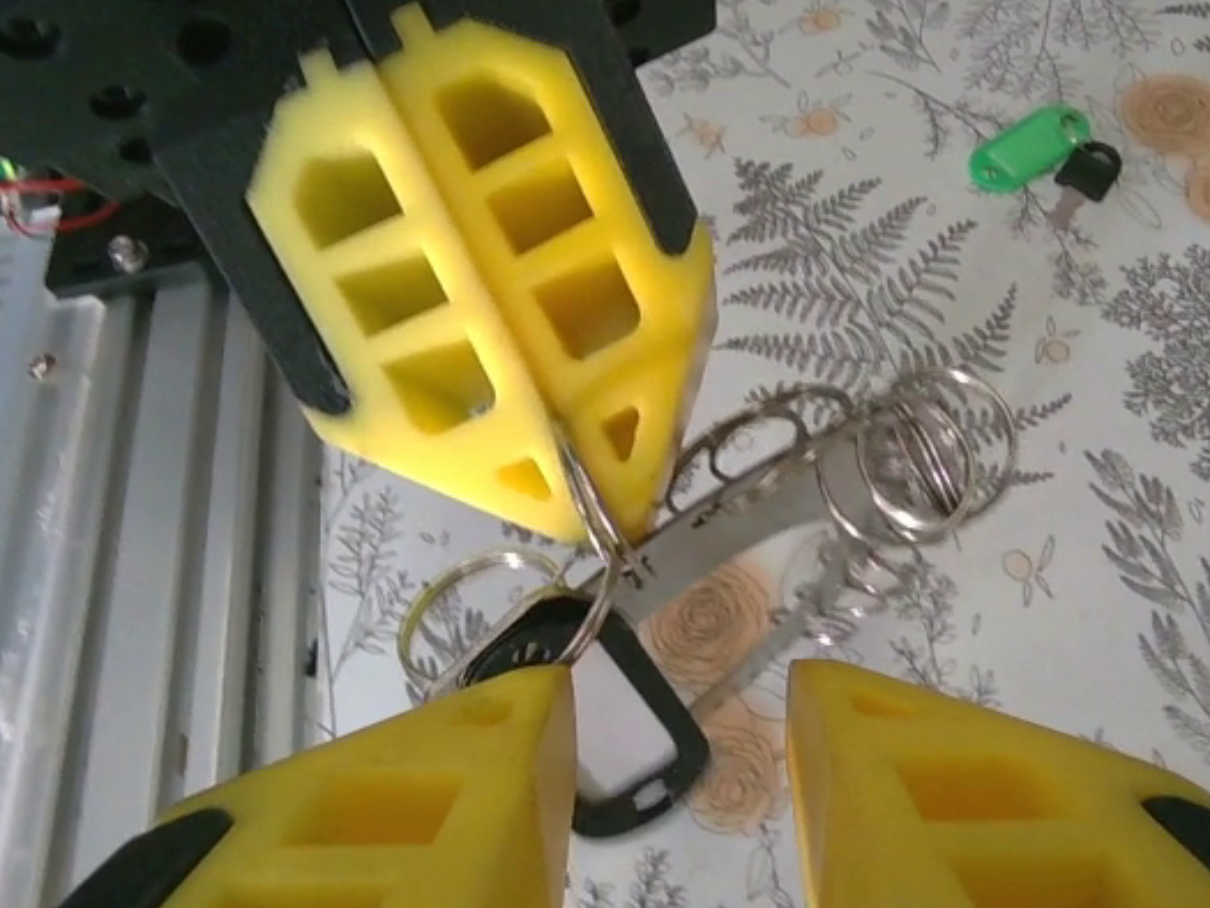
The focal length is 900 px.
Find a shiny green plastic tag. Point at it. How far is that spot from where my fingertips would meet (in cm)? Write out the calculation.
Where the fingertips would meet: pixel (681, 706), depth ~ 9.3 cm
Shiny green plastic tag: pixel (1040, 144), depth ~ 32.3 cm
Forward = object depth - fingertip depth = 32.3 - 9.3 = 23.0 cm
Right of the fingertips ~ 13.2 cm
Down from the fingertips ~ -11.5 cm
Straight-line distance = sqrt(forward**2 + right**2 + down**2) = sqrt(23.0**2 + 13.2**2 + (-11.5)**2) = 28.9 cm
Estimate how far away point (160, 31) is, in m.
0.10
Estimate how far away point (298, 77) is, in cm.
9.8
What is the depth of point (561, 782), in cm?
8.6
